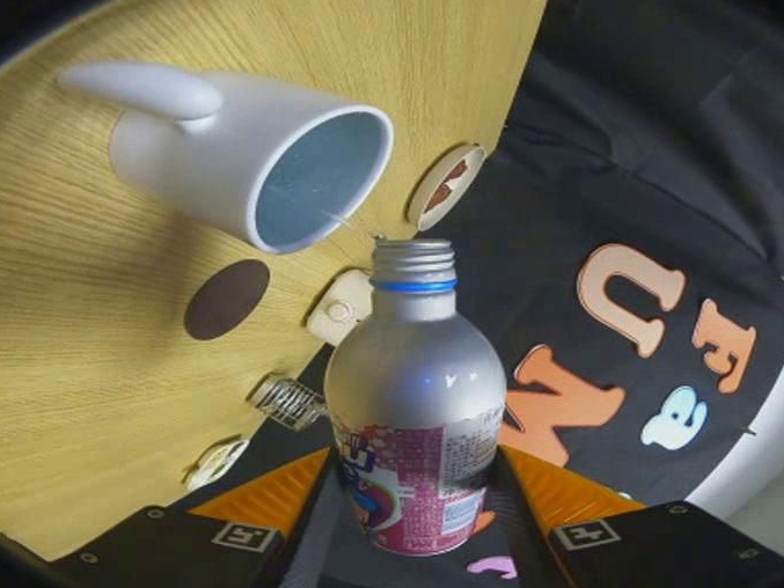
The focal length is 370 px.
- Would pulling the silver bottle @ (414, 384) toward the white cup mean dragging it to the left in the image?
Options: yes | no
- yes
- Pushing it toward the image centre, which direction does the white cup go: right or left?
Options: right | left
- right
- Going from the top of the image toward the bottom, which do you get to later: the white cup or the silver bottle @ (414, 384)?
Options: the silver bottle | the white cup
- the silver bottle
